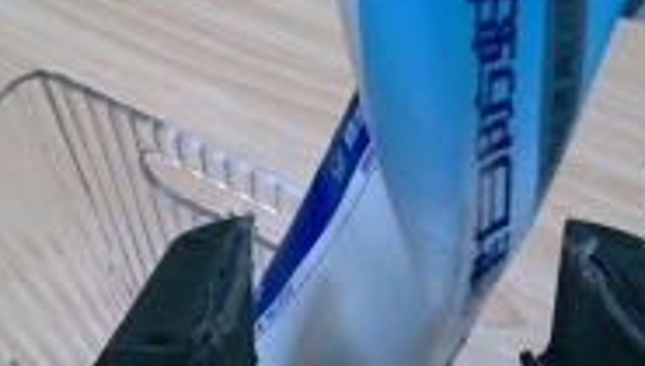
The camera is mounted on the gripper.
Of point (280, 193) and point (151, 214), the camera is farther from point (151, 214).
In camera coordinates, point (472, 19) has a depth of 8.5 cm.
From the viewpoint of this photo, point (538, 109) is 9.6 cm away.
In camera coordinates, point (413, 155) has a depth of 8.7 cm.
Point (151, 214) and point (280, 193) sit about 4.8 cm from each other.
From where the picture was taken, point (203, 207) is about 16.8 cm away.
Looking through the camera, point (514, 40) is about 9.0 cm away.
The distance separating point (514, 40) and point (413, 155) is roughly 1.9 cm.
